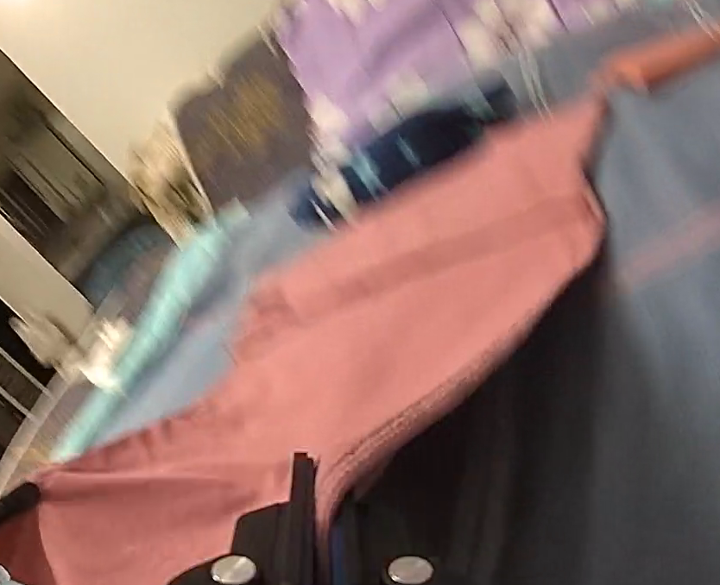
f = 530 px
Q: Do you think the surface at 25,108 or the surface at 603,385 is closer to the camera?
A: The surface at 603,385
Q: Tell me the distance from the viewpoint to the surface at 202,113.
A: 1.61 m
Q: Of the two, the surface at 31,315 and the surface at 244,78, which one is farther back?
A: The surface at 31,315
